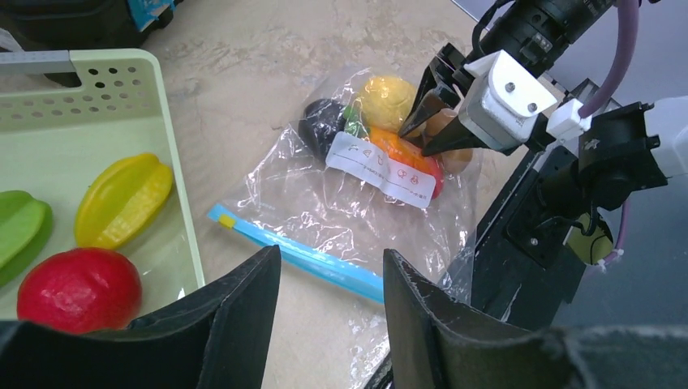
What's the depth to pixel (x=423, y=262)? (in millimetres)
Around 393 mm
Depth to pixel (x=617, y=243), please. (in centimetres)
Around 46.1 cm
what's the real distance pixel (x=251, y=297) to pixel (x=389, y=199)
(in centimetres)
Around 29.9 cm
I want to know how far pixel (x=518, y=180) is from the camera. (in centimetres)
Around 48.1 cm
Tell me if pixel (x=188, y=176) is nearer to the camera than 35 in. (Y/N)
Y
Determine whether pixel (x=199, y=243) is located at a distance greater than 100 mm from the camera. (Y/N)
Y
